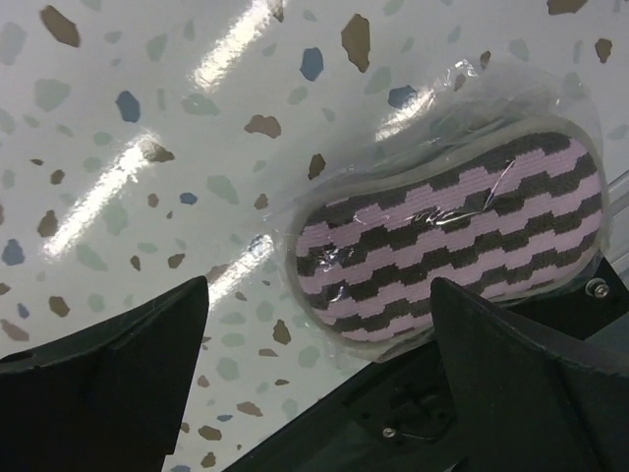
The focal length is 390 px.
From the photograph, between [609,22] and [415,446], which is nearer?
[609,22]

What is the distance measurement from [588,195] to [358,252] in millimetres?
107

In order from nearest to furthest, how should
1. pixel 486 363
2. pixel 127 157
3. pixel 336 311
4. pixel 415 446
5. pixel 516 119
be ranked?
pixel 486 363
pixel 516 119
pixel 336 311
pixel 127 157
pixel 415 446

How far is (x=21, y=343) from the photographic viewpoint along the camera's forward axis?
0.852 ft

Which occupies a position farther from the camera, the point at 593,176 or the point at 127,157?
the point at 127,157

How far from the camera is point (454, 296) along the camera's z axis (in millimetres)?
124

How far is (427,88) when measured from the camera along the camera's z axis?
205mm

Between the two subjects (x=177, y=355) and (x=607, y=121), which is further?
(x=607, y=121)

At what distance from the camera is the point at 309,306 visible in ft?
0.655

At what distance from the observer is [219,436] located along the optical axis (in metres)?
0.299

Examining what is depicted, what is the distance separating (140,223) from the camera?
0.752 ft

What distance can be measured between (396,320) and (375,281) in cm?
2.5

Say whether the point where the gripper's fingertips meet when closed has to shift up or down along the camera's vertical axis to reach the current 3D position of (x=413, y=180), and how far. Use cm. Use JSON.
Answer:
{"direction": "up", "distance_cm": 4.5}

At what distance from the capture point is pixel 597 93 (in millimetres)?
209

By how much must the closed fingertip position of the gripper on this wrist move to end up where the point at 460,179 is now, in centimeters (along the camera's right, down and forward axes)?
(6.2, -4.5, 2.0)

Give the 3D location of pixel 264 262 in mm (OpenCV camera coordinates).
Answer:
(-36, 12, 242)

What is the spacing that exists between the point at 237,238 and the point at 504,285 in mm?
150

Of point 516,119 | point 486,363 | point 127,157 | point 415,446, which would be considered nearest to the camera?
point 486,363

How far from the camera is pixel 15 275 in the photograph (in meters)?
0.240

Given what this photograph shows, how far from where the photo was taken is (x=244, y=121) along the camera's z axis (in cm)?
20.9

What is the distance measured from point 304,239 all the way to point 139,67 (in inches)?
4.87

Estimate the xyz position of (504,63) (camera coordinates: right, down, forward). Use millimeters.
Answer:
(96, -94, 201)

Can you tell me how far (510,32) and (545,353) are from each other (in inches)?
7.22

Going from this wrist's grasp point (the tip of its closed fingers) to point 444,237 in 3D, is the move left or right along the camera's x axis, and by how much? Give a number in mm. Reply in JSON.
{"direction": "right", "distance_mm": 58}

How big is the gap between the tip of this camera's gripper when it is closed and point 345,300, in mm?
44

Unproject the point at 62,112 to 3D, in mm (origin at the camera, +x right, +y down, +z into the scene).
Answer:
(-138, -69, 203)

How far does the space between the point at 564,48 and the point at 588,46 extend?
0.041 feet
